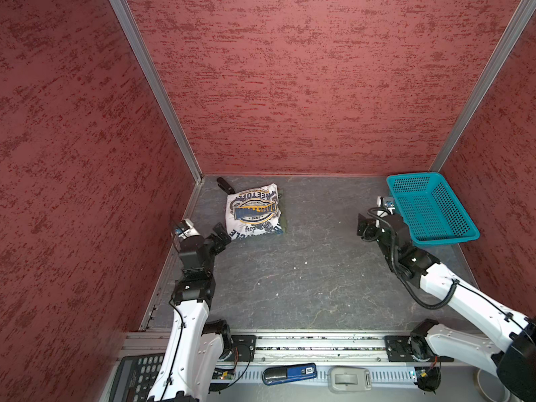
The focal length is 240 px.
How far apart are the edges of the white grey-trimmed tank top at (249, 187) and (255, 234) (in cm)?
22.3
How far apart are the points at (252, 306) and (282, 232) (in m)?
0.302
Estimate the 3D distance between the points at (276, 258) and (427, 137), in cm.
85.8
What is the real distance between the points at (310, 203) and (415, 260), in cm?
62.1
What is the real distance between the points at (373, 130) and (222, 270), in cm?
85.0
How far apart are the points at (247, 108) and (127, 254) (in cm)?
66.9
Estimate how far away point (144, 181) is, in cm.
85.4
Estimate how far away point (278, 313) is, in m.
0.824
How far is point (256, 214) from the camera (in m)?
1.000
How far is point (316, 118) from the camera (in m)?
1.013
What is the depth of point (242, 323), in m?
0.803
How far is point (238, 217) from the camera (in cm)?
99.1
